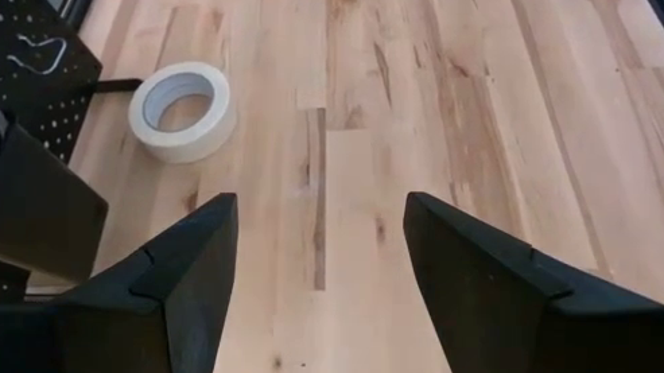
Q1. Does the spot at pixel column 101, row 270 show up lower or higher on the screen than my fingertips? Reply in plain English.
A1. In the 2D image, the spot at pixel column 101, row 270 appears lower than the fingertips.

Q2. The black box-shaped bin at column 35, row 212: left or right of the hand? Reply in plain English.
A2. To bring the tool in line with the black box-shaped bin at column 35, row 212, nudge it left.

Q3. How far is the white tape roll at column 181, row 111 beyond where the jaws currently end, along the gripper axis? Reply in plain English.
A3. Ignoring sideways offset, the white tape roll at column 181, row 111 is ahead of the fingertips along the gripper's axis by 399 mm.

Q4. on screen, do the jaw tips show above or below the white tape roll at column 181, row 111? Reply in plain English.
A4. The jaw tips appear below the white tape roll at column 181, row 111 in the picture.

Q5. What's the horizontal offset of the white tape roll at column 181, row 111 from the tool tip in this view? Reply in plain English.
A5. Centering the tool tip on the white tape roll at column 181, row 111 calls for a sideways translation of 137 mm left.

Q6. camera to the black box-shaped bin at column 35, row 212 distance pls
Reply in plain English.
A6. Seen from the camera, the black box-shaped bin at column 35, row 212 lies at a depth of 308 mm.

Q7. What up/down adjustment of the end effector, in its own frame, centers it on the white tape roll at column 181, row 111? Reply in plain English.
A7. For the arm to point straight at the white tape roll at column 181, row 111, its up/down shift in the gripper frame is 86 mm down.

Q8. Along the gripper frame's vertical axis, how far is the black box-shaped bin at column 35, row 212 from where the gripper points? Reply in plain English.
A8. The TCP, moving up or down in the gripper's own frame to center on the black box-shaped bin at column 35, row 212, needs to go 97 mm down.

